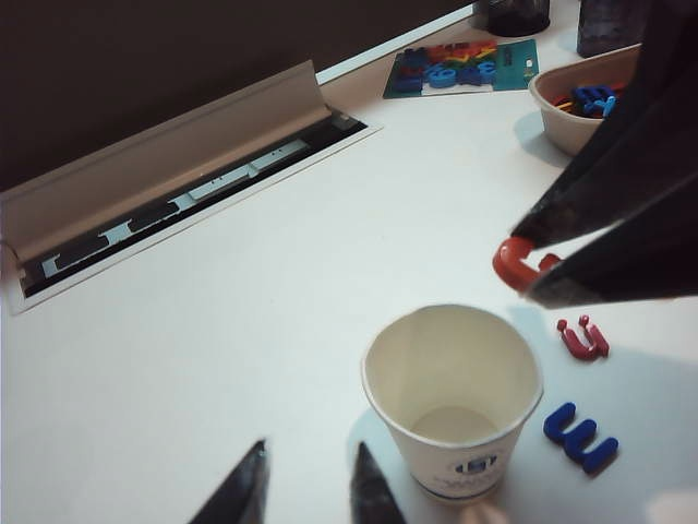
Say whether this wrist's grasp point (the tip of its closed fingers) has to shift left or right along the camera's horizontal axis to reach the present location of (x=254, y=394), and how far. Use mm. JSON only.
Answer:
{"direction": "left", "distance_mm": 58}

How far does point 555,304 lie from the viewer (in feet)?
0.487

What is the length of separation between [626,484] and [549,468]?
3.6 cm

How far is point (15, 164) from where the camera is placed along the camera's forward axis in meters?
0.484

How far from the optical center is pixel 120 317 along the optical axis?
39.4cm

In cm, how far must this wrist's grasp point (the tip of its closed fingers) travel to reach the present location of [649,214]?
10.0

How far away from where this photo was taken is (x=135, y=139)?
504mm

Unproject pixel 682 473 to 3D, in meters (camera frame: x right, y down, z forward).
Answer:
(0.160, 0.103, 0.244)

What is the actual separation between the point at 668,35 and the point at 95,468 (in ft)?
1.141

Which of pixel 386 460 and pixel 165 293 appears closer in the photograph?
pixel 386 460

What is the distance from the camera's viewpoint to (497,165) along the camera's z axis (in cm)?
45.6

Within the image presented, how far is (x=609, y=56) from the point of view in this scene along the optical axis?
1.546ft

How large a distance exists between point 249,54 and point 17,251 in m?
0.317

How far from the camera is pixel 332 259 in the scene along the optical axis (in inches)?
15.82

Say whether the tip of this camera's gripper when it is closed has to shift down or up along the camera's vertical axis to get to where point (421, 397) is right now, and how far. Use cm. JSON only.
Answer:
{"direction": "down", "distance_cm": 3.6}

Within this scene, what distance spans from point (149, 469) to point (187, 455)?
0.073 feet

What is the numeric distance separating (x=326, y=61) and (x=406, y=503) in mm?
534

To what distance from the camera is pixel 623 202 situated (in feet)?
0.508

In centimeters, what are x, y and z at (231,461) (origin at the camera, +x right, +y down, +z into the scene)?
(-7.4, 11.5, 28.9)

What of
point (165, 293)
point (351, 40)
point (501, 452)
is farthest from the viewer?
point (351, 40)

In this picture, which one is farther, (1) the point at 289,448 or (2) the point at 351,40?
(2) the point at 351,40

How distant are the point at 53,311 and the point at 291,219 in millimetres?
211

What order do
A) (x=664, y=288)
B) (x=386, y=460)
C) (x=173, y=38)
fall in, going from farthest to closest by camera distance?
(x=173, y=38) > (x=386, y=460) > (x=664, y=288)

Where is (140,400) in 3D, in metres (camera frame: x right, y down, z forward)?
(-0.146, 0.091, 0.332)

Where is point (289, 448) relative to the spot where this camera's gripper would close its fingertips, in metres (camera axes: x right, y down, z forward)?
(-0.031, 0.070, 0.194)

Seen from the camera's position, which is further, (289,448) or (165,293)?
(165,293)

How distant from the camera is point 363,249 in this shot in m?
0.403
